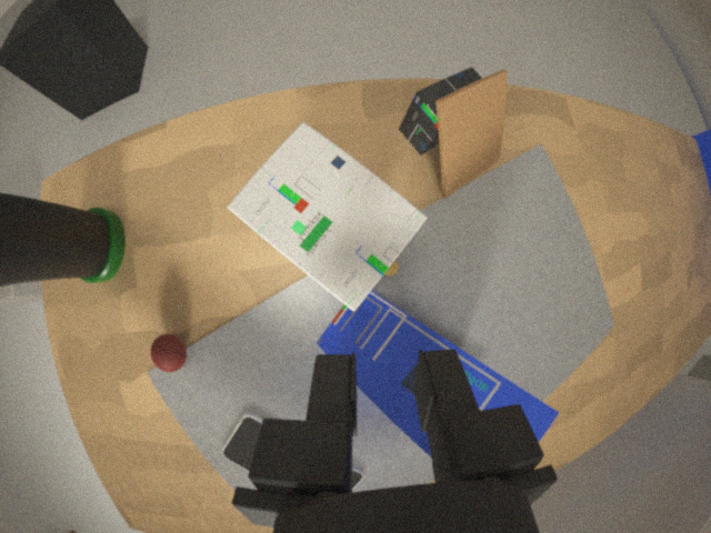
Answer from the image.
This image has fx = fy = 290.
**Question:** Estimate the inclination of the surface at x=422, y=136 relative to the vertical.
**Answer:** About 0°.

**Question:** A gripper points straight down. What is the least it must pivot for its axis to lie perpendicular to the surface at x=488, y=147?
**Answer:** About 56°.

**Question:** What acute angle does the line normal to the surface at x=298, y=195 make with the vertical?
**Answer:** About 0°.

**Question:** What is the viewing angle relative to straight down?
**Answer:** About 5°.

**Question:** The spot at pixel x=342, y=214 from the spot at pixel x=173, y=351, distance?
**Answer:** About 0.22 meters.

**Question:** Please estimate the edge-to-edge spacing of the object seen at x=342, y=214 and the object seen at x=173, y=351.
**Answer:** About 0.14 meters.

